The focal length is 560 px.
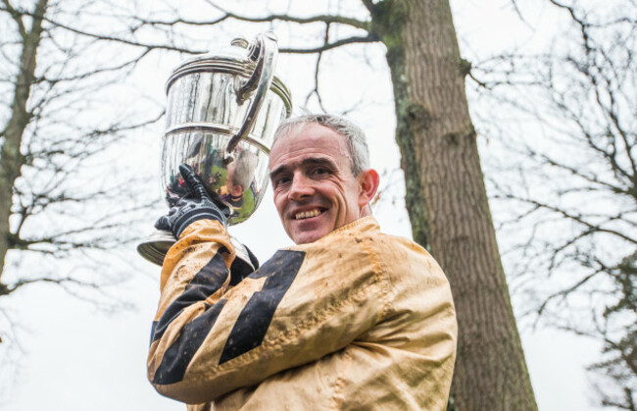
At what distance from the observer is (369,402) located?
1134mm

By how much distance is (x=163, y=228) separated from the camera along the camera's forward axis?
1.63 metres

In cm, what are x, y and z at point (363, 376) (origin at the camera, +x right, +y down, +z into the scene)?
(9, 35, 116)

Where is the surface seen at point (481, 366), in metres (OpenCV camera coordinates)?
(0.71, 0.70, 2.43)

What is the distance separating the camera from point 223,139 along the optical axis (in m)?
1.88

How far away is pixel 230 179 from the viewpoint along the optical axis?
1.81 meters

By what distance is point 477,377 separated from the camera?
2.41 m

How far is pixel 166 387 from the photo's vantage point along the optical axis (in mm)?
1224

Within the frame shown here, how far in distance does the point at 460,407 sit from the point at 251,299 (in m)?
1.55

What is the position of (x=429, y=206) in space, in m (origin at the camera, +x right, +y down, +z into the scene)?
(0.56, 0.00, 2.82)

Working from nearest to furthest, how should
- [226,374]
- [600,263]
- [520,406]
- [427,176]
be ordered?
[226,374] < [520,406] < [427,176] < [600,263]

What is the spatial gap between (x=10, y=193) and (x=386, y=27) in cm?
591

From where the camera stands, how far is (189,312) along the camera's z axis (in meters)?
1.25

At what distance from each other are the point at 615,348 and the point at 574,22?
6.50 m

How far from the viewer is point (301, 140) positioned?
1558mm

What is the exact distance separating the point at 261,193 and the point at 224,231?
49cm

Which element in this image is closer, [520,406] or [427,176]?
[520,406]

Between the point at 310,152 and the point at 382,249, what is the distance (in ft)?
1.33

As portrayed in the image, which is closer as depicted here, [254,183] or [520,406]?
[254,183]

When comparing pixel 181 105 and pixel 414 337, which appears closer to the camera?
pixel 414 337

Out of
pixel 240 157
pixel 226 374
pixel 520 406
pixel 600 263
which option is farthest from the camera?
pixel 600 263

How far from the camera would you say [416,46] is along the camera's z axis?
327cm

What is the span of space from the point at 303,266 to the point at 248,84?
2.78 feet
